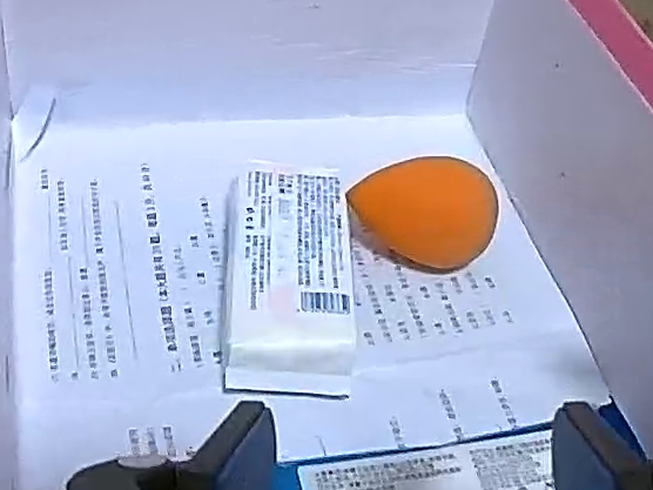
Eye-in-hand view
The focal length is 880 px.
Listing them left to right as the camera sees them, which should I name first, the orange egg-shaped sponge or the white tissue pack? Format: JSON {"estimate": "the white tissue pack"}
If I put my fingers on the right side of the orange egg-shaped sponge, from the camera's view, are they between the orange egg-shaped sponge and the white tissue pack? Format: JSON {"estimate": "no"}
